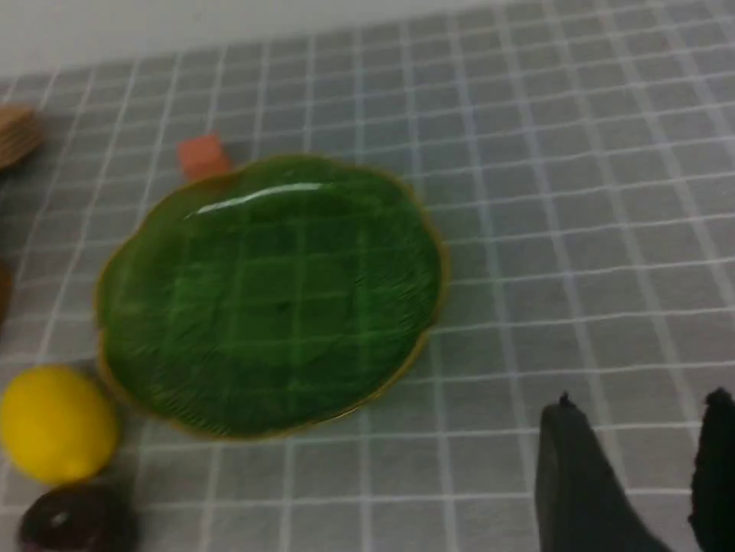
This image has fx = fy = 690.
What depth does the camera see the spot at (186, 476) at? About 43.8 centimeters
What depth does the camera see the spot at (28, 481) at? About 46.0 centimeters
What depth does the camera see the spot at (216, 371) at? About 48.3 centimeters
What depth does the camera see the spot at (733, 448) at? About 10.3 centimeters
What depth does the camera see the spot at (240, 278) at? About 53.5 centimeters
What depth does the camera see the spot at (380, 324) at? About 48.0 centimeters
